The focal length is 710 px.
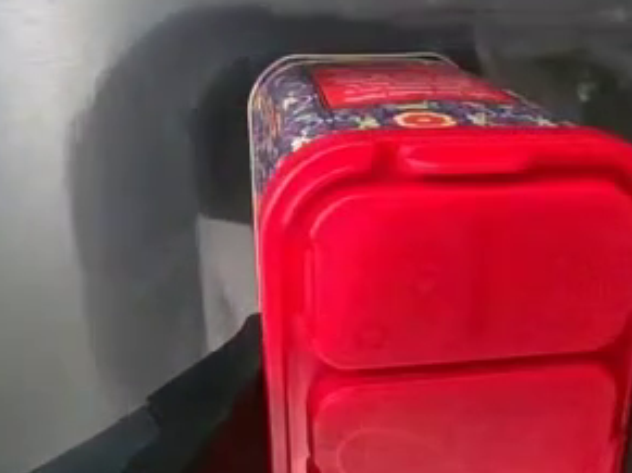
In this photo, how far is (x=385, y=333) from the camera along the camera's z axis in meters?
0.082

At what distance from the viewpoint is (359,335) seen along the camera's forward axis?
0.267 ft

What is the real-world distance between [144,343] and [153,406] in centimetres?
13.2

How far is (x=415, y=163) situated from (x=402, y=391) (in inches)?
1.09

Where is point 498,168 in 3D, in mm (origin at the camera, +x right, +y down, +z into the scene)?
(21, -8, 78)

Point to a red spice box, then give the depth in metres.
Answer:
(435, 341), 0.083 metres

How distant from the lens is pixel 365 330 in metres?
0.081

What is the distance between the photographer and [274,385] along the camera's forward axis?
82 mm

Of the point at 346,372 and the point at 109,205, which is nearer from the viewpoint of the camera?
the point at 346,372

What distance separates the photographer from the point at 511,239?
0.079 m

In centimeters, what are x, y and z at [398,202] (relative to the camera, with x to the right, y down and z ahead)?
(0.9, -0.4, 7.7)

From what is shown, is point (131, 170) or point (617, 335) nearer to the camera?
point (617, 335)

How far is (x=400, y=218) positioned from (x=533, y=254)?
0.055 feet

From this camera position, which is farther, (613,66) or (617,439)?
(613,66)

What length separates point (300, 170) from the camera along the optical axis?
0.258ft

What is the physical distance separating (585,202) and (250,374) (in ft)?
0.143

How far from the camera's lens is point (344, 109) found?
9.9 cm

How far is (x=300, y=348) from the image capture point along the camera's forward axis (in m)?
0.083
